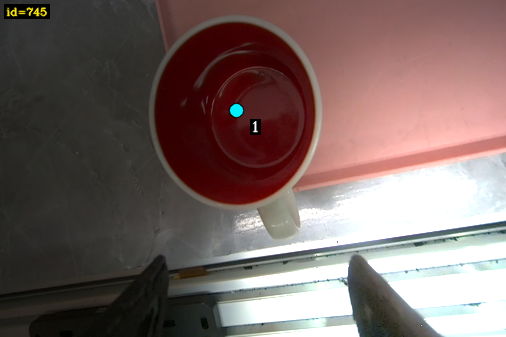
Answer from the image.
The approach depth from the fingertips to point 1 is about 11.3 centimeters.
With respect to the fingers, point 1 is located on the left.
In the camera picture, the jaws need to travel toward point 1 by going up.
